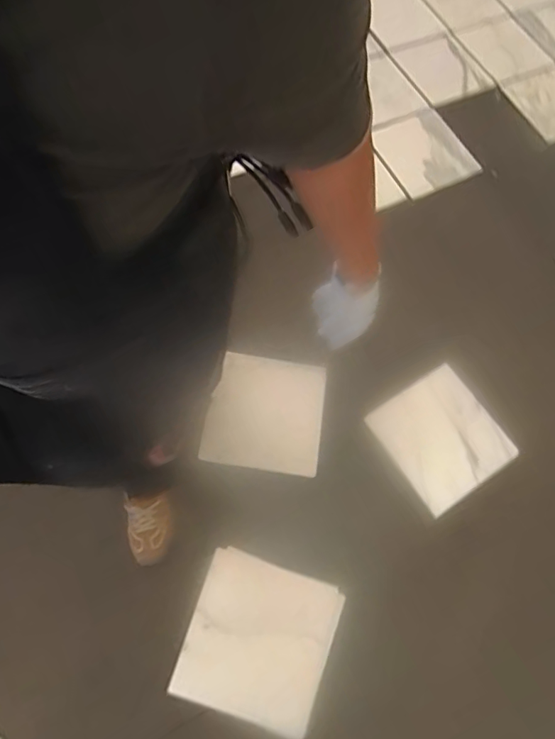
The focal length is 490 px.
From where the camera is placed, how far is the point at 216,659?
106.0 cm

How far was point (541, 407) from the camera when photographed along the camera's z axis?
1.806m

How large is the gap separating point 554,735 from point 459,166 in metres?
2.106

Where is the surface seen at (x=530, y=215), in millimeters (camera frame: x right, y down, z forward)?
(860, -522, 1671)

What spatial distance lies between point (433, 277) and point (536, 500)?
3.172 feet

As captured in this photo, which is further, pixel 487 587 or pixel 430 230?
pixel 487 587

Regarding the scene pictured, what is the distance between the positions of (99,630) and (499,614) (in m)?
1.592

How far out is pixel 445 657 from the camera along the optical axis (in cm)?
213.5

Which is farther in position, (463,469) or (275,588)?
(463,469)

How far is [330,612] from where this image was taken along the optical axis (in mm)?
1179

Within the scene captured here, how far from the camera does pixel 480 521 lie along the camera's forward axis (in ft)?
6.923

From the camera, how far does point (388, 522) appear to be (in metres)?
2.460

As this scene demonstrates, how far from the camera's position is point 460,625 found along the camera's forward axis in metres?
2.146

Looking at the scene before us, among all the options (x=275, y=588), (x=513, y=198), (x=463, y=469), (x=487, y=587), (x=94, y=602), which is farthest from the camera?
(x=487, y=587)

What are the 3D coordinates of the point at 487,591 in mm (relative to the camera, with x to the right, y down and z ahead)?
(887, 935, 2073)

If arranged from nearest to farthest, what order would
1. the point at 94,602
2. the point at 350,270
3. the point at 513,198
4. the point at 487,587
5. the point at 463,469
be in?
the point at 350,270 → the point at 463,469 → the point at 94,602 → the point at 513,198 → the point at 487,587

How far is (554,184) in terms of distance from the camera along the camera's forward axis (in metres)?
1.712

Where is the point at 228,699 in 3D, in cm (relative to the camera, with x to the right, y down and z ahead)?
(-10.1, 68.9, 102.5)

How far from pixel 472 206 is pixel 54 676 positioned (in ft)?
6.390

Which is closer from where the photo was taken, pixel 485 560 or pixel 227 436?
pixel 227 436

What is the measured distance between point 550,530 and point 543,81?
1691 millimetres

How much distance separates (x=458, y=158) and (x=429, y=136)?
0.132 metres

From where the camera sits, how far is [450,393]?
140.1 cm
